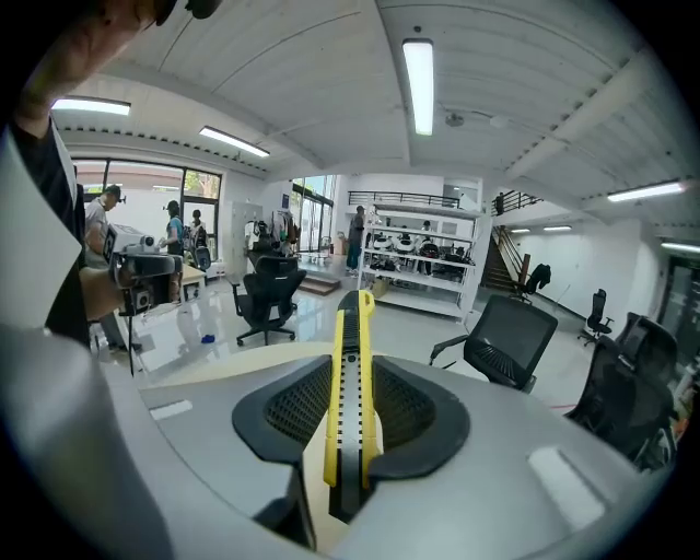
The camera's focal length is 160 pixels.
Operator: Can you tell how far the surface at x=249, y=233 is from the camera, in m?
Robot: The camera is 3.138 metres from the surface at x=249, y=233.
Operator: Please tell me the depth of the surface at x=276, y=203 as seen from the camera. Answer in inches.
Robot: Its depth is about 180.6 inches.
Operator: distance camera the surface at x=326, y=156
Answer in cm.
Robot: 307.6 centimetres.
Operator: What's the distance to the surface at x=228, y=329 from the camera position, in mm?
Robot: Roughly 1774 millimetres.
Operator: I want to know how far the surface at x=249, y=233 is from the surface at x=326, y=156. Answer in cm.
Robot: Estimated: 233.4 centimetres.
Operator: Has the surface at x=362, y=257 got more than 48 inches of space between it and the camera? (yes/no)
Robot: Yes.
